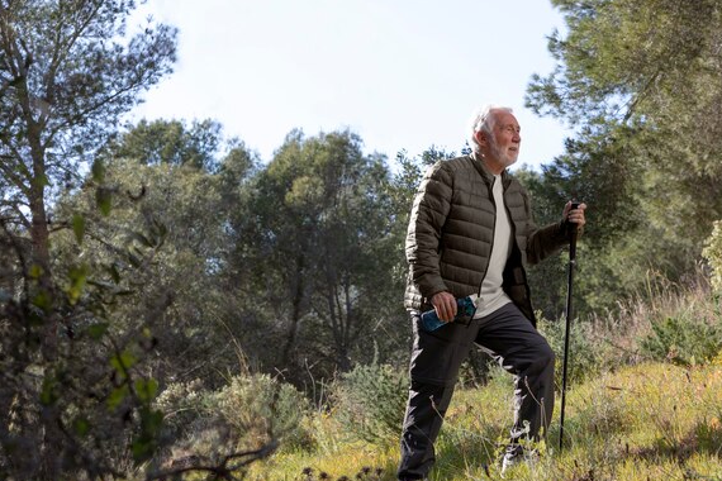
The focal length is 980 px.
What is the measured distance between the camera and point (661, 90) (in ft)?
51.7

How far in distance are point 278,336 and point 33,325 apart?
2995cm

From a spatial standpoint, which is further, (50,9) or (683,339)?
(50,9)

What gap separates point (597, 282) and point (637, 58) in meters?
18.8

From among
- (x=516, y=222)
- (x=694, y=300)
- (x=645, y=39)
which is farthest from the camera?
(x=645, y=39)

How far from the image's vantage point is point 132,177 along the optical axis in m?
26.5

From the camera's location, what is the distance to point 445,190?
502 centimetres

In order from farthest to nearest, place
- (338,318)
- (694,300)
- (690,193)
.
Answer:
1. (338,318)
2. (690,193)
3. (694,300)

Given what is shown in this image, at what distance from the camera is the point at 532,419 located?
489cm

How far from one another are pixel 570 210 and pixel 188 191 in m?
26.1

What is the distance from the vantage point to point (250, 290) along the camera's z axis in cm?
3321

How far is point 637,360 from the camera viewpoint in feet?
27.1

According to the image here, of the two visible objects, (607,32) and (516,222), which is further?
(607,32)

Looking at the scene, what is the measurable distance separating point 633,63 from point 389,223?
18.4 metres

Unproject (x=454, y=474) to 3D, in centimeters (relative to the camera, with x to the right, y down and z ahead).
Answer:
(50, 126, 530)

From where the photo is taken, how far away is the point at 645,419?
5.60 meters

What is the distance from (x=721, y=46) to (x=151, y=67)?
9.03m

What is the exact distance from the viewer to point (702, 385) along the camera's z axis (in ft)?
19.8

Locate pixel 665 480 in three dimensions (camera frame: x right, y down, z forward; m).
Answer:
(1.31, 1.03, 4.23)

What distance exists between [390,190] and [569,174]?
340 cm

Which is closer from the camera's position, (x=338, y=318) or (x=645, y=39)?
(x=645, y=39)

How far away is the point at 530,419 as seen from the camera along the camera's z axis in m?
4.91

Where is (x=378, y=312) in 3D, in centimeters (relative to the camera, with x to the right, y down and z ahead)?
(57, 237, 3255)
